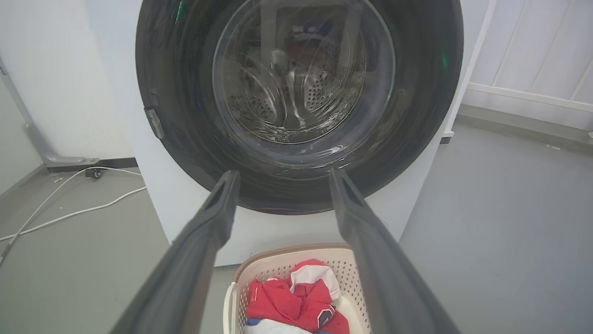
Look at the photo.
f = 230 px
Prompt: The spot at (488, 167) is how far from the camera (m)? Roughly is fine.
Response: About 1.06 m.

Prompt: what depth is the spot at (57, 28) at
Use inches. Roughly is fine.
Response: About 28 in.

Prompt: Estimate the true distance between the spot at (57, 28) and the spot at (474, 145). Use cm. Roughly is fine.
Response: About 191 cm.

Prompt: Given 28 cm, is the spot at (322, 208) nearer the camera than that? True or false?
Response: False.

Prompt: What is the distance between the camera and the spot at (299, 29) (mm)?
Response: About 358 mm.

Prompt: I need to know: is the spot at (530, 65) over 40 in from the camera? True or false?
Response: True.

